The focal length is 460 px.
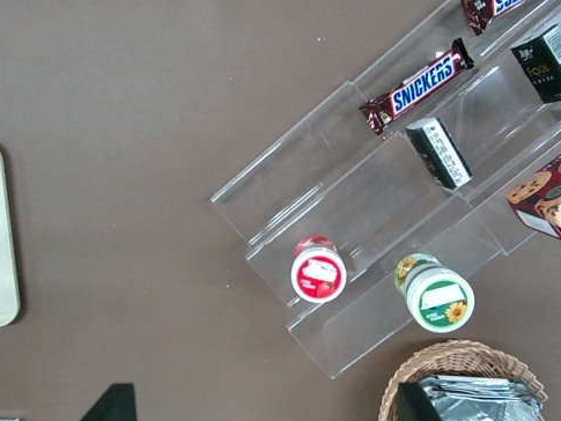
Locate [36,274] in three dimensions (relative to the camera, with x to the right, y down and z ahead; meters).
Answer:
(-0.319, 0.085, 0.614)

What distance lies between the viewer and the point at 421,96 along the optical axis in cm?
48.6

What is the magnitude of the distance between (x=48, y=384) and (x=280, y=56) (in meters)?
0.538

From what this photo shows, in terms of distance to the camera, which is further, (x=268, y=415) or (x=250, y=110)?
(x=268, y=415)

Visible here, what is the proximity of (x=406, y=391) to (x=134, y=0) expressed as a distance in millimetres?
556

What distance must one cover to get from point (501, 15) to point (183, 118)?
38.0cm

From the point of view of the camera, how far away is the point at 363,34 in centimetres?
55.4

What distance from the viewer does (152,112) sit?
573 mm

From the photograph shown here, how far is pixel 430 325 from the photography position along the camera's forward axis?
0.369 metres

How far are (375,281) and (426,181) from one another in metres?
0.143

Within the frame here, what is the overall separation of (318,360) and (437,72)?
343 mm

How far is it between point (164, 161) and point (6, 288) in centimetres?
26.9

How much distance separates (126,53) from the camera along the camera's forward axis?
564 mm

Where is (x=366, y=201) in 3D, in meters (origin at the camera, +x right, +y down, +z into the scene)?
(0.109, -0.011, 0.584)

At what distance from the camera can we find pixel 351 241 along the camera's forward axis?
59.0 cm

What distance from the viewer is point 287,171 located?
581 millimetres

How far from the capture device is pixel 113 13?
1.829ft

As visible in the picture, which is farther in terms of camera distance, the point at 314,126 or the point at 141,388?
the point at 141,388

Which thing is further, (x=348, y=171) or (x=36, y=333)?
(x=36, y=333)

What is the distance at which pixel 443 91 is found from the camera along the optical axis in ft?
1.751

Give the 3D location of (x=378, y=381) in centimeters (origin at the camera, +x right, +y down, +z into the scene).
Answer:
(13.6, 23.7, 62.3)
